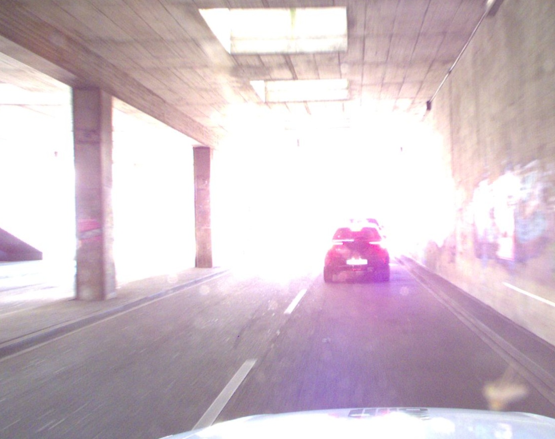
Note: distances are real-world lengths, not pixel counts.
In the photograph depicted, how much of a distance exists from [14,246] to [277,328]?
21374 millimetres

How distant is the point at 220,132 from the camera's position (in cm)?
1789

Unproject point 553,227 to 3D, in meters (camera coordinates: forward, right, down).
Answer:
(5.00, 3.14, 0.09)

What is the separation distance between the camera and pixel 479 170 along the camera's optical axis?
322 inches

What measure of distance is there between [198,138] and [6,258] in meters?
14.9

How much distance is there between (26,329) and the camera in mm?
7695

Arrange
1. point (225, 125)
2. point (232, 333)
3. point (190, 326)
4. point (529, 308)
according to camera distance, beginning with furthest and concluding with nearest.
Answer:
point (225, 125), point (190, 326), point (232, 333), point (529, 308)

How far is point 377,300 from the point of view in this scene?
30.9ft

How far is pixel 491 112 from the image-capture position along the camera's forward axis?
7346mm

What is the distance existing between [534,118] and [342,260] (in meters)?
7.49

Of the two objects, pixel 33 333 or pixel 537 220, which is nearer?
pixel 537 220

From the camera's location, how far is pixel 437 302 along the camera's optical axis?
8.80m

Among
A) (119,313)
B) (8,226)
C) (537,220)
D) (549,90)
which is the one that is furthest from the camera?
(8,226)

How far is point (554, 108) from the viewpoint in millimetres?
4896

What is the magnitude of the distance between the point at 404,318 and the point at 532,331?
2216mm

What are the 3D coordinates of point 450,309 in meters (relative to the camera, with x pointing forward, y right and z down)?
(8.09, 3.07, 1.57)

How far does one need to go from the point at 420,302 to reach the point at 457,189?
2.71 m

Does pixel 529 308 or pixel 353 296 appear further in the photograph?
pixel 353 296

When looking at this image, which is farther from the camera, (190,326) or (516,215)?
(190,326)

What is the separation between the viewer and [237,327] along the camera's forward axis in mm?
7599

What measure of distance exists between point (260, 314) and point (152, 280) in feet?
19.9

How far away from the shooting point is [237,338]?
22.5ft

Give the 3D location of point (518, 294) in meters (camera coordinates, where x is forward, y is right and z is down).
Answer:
(6.20, 3.37, 1.03)
